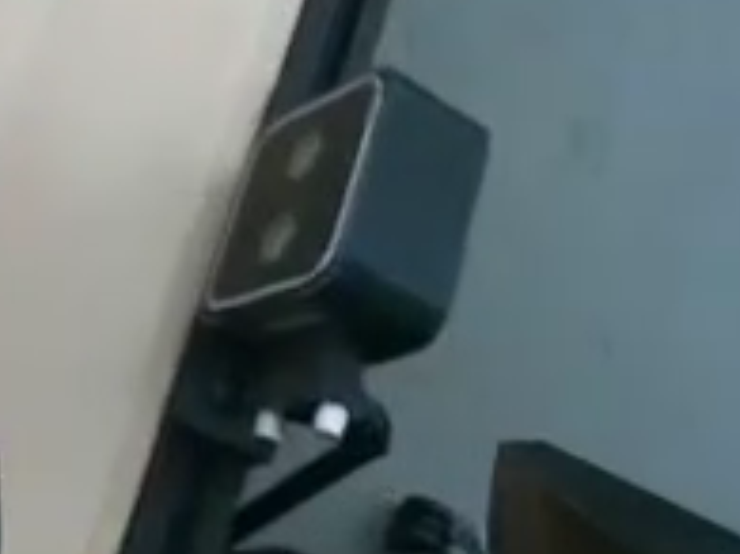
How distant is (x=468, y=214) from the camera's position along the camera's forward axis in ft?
0.734

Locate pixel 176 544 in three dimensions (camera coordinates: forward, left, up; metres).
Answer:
(0.236, 0.038, -0.052)

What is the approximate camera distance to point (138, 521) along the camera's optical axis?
23.3cm

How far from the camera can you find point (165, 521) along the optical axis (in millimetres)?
236

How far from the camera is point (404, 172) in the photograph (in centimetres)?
21.7

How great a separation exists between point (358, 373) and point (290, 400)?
0.014 meters

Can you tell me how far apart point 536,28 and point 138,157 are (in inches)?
45.31

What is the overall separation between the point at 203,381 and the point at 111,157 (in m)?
0.049

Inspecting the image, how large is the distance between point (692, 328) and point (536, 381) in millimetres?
223

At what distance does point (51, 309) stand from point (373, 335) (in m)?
0.064

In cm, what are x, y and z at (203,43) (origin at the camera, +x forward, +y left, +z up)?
(26.6, 3.7, 5.1)

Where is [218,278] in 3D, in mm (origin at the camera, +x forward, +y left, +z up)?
(238, 30, 0)

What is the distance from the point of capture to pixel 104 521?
0.752 ft

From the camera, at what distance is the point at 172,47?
0.261m

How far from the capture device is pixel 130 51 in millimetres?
256

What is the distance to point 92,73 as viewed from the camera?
249 millimetres

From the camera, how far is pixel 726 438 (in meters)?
1.377
